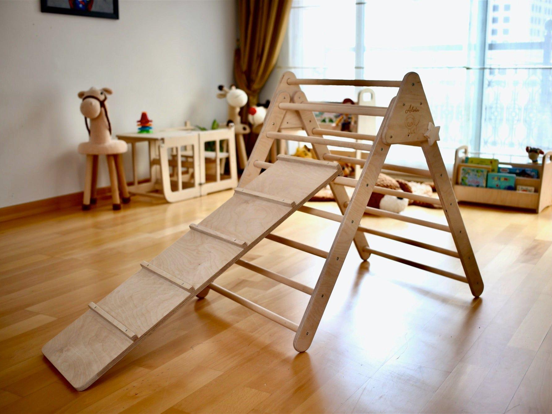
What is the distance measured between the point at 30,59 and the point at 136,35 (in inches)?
36.6

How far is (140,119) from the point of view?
14.1 feet

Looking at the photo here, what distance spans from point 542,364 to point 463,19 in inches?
124

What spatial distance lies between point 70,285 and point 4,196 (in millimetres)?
1461

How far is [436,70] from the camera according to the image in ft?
14.2

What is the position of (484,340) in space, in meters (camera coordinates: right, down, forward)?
(0.74, 0.48, 1.92)

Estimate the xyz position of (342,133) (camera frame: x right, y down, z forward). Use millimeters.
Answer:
(262, -292, 2142)

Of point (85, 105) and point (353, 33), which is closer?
point (85, 105)

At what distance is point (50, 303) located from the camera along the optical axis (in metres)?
2.27

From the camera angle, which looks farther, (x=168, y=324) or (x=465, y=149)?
(x=465, y=149)

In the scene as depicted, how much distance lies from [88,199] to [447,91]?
2.86 meters

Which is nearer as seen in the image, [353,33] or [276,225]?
[276,225]

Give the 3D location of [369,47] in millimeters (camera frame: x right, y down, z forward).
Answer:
(802, -1374, 4651)

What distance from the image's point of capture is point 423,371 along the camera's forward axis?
1716 mm

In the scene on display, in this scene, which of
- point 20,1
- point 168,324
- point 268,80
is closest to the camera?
point 168,324

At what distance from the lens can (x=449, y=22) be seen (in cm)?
421

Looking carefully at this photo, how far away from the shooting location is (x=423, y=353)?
6.01 ft

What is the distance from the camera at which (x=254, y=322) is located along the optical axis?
2.10 m

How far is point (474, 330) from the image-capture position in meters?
2.00

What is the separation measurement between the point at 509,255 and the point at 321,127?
88.4 inches

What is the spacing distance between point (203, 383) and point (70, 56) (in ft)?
9.75

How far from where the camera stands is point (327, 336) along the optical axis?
1.96 meters

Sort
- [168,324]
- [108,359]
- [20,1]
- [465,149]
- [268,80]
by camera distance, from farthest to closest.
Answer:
[268,80], [465,149], [20,1], [168,324], [108,359]
